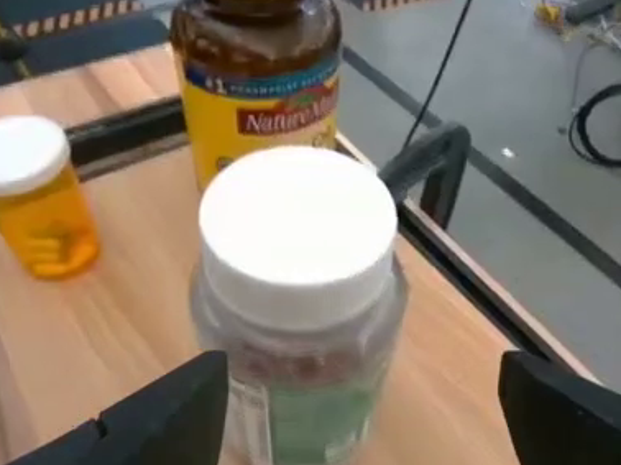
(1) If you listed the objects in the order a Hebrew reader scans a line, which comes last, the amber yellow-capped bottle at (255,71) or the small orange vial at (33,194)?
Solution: the small orange vial
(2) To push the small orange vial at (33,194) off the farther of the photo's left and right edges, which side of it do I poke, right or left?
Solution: left
